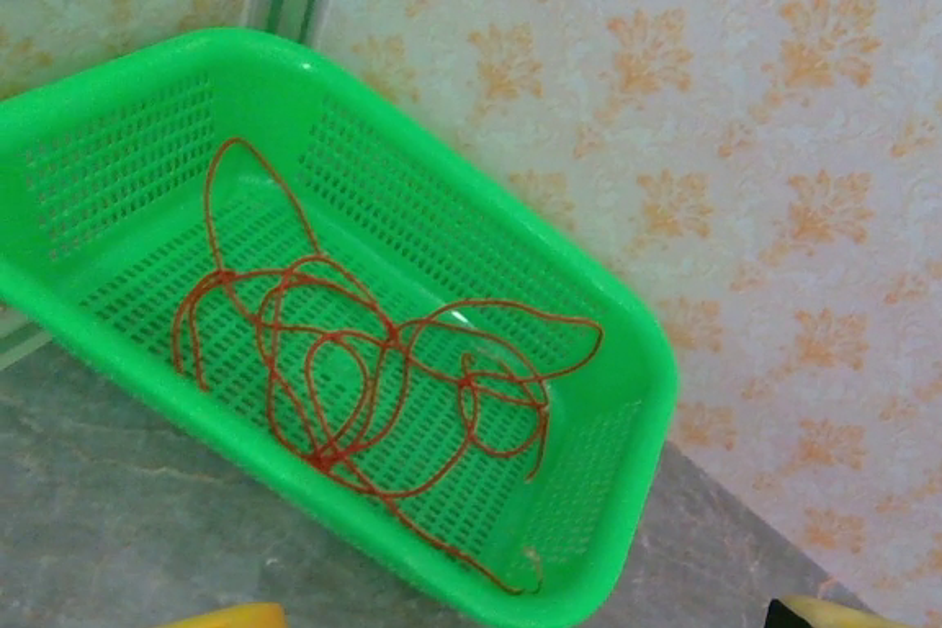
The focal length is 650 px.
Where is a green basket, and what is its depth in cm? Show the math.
Position in the image: (107, 148)
Opposite edges: (34, 91), (642, 511)
Size in pixels = √((642 − 34)² + (511 − 91)²) = 739 px
Actual size ≈ 37.4 cm
Depth = focal length × actual size / size in pixels = 650 × 37.4 / 739 = 32.9 cm
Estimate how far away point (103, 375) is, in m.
0.354
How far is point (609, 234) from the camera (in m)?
0.460
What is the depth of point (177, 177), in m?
0.407
